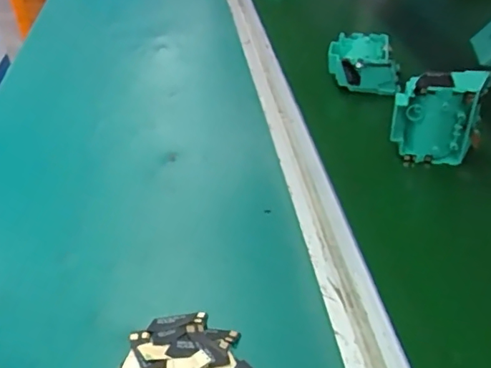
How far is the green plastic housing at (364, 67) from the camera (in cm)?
59.0
